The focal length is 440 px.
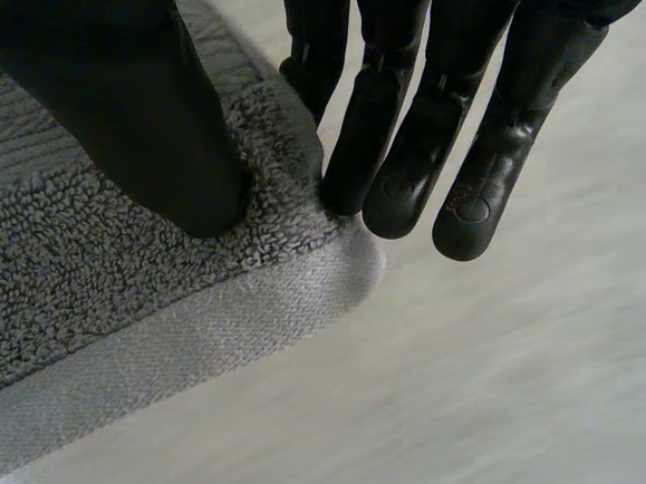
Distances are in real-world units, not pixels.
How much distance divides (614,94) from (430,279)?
16.12 inches

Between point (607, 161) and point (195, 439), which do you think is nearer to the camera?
point (195, 439)

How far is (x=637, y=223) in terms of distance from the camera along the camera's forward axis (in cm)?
65.6

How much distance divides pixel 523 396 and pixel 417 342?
0.178m

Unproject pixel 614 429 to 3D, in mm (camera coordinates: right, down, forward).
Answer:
(429, 277, 632)

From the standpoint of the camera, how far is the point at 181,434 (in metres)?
0.522

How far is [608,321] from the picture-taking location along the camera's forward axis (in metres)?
0.639

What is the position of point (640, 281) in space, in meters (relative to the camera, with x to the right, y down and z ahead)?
(0.481, 0.060, 0.653)

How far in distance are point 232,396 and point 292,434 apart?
90 mm

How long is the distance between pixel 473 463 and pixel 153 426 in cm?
42.0

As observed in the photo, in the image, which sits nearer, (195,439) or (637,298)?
(195,439)

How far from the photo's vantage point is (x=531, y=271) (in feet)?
2.027

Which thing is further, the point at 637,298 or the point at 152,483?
the point at 637,298

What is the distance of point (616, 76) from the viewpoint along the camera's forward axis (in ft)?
2.162

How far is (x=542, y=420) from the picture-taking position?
2.002ft

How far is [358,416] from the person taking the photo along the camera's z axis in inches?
22.13

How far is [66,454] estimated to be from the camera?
0.497 metres

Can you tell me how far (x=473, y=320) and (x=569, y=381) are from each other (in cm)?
17.7

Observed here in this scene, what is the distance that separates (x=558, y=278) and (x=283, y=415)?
0.429 meters

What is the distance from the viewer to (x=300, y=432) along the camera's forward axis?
1.797ft

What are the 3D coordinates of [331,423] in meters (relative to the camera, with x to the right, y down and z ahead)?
(0.011, 0.231, 0.555)
